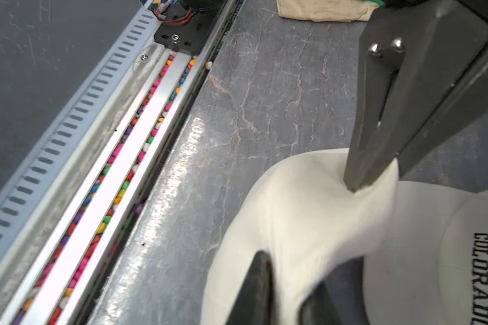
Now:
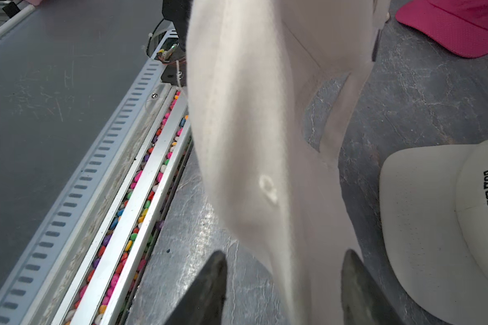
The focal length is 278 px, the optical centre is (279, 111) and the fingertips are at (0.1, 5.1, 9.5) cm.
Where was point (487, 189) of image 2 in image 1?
[475, 257]
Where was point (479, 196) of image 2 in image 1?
[466, 261]
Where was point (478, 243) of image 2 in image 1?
[452, 304]
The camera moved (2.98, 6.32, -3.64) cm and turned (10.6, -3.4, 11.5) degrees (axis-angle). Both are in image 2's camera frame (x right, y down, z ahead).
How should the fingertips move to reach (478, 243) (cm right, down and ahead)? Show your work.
Match in image 1: (452, 304)
Lens distortion: small
Corrected for the turn = (452, 304) rotated by (-10.6, 3.4, -11.5) degrees = (555, 353)
Parallax in y = 353 − 243 = 110 px
Pixels from centre = 353 − 111 = 242 px
Depth = (focal length × move down − pixels from centre × move ahead) ÷ parallax = (278 × 6.32 − 242 × (-3.64)) ÷ 110 = (1756.96 − (-880.88)) ÷ 110 = 2637.84 ÷ 110 = 24.0 cm
Right of the camera ≈ 17.2 cm
Down from the camera ≈ 10.7 cm
Offset = (right, down, depth) − fingertips = (17.2, 10.7, 24.0) − (0.1, 5.1, 9.5) = (17.1, 5.6, 14.5) cm
Is that point where the fingertips would close? no
